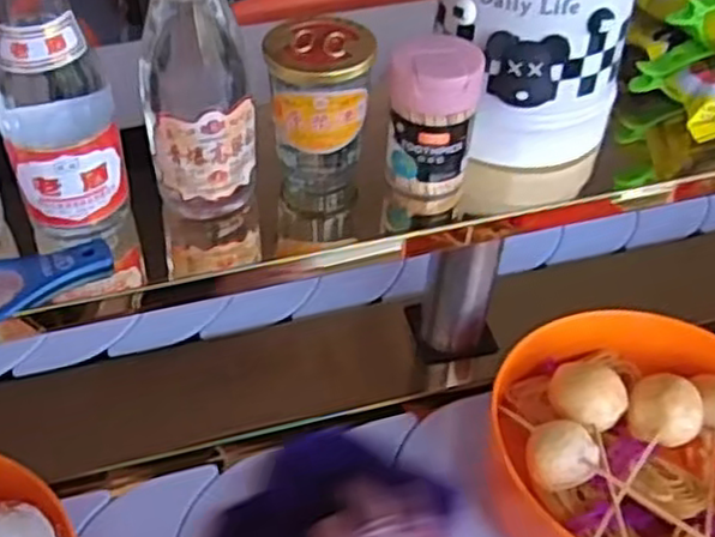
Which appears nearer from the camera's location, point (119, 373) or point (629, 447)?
point (629, 447)

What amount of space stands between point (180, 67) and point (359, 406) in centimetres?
33.9

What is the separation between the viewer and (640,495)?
52.6cm

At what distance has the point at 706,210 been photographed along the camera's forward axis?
0.827 meters

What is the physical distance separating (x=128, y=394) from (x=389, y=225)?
0.878ft

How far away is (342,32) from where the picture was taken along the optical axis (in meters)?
0.457

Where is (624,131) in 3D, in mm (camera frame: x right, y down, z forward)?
(177, -93, 588)

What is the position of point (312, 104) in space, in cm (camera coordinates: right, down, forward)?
(-2.4, -8.7, 44.5)

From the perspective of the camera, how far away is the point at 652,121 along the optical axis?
58.5 centimetres

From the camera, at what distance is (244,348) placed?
2.213ft

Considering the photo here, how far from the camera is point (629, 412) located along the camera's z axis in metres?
0.581

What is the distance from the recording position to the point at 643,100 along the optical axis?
58.8 centimetres

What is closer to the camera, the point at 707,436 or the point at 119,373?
the point at 707,436

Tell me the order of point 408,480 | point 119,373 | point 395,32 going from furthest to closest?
point 119,373 > point 408,480 > point 395,32

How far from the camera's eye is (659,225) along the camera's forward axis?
2.671 ft

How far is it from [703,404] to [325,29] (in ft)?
1.134

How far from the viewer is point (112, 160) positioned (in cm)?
43.6

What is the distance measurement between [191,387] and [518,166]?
30.8 cm

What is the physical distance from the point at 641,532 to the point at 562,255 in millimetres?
284

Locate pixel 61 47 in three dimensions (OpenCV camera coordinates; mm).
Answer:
(-140, -105, 387)

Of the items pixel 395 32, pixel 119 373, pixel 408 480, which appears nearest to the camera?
pixel 395 32

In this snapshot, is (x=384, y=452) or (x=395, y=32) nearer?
(x=395, y=32)

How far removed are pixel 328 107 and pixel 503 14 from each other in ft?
0.355
